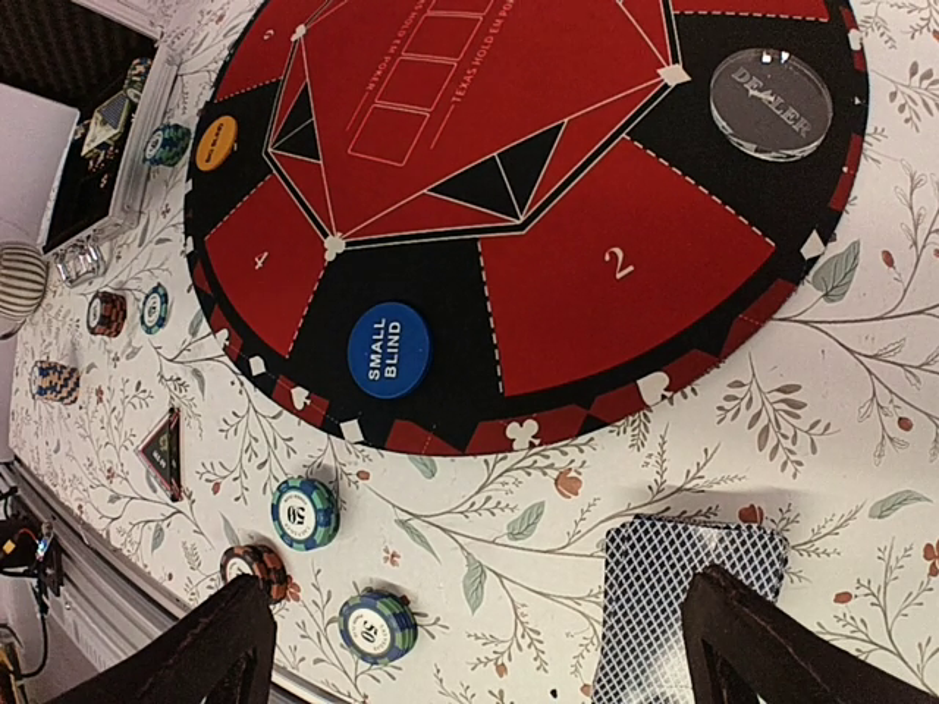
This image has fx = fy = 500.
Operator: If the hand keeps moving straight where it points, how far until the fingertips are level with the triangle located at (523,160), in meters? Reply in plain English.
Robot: For the fingertips to be even with the triangle located at (523,160), the arm must advance 0.19 m.
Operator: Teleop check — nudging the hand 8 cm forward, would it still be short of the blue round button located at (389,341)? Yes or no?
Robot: Yes
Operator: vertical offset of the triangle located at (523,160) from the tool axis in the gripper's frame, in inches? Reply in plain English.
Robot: The up/down offset of the triangle located at (523,160) from the tool axis, in the tool frame, is 3 in up.
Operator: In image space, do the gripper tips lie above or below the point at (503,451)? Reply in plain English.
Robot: The gripper tips appear below the point at (503,451) in the shot.
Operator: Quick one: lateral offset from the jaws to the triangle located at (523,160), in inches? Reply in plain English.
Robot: The left/right gap between the gripper fingers and the triangle located at (523,160) measures 1 in to the right.
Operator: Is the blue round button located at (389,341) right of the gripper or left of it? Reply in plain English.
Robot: The blue round button located at (389,341) is positioned to the gripper's left.
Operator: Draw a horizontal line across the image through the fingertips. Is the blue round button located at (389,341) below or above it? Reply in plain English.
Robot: In the image, the blue round button located at (389,341) is above the fingertips.
